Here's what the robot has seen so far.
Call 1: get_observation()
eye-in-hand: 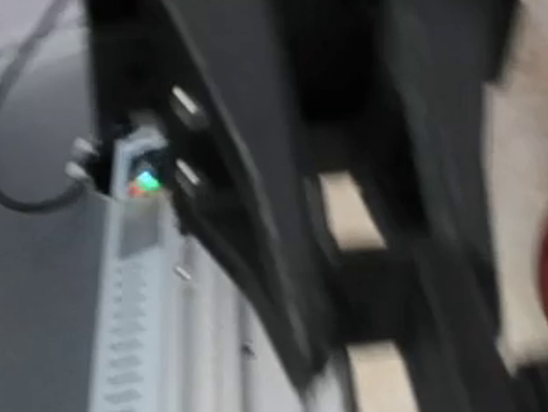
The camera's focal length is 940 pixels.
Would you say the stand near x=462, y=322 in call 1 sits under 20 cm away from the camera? Yes.
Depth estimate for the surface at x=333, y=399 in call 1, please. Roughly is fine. 42 cm.
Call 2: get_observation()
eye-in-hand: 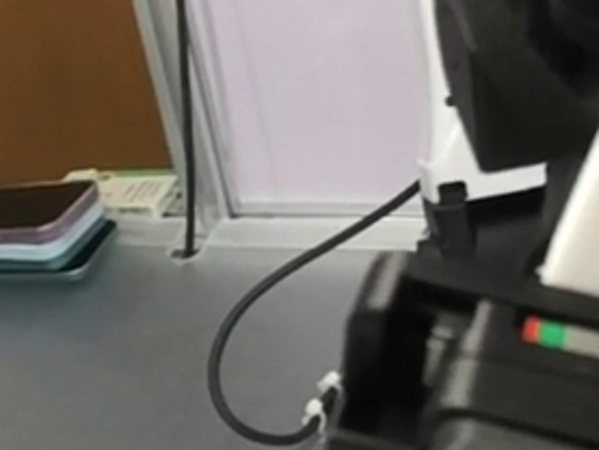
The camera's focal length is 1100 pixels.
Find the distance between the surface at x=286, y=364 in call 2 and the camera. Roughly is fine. 64 cm.
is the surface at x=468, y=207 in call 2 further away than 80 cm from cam No.
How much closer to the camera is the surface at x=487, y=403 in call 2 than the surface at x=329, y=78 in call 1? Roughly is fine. 8 cm.
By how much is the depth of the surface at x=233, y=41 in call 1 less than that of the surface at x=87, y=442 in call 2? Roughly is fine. 43 cm.
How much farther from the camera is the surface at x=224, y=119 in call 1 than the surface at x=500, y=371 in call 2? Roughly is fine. 3 cm.
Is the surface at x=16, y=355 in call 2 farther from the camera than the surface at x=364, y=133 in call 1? Yes.
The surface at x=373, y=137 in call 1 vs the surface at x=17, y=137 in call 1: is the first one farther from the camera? No.
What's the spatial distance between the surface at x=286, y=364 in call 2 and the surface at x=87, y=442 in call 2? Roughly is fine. 12 cm.
